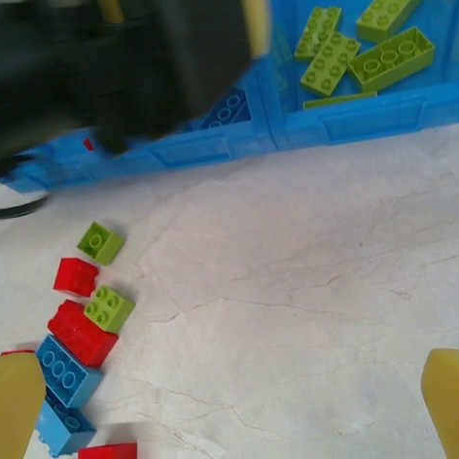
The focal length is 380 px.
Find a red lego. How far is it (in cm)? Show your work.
Location: (84, 337)
Endpoints: (68, 349), (92, 321)
Apparent size = sqrt((92 - 68)**2 + (349 - 321)**2) = 37 px
Real size ~ 3.2 cm
Depth = focal length * real size / apparent size = 380 * 3.2 / 37 = 32.9 cm
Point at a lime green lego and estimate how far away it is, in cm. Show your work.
Location: (406, 54)
Endpoints: (383, 42), (402, 79)
Apparent size = sqrt((402 - 383)**2 + (79 - 42)**2) = 42 px
Real size ~ 3.8 cm
Depth = focal length * real size / apparent size = 380 * 3.8 / 42 = 34.4 cm
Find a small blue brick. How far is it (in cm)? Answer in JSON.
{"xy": [72, 381], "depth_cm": 32.7}
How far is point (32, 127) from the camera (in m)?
0.146
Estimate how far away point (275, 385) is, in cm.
28.3
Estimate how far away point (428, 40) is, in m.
0.319
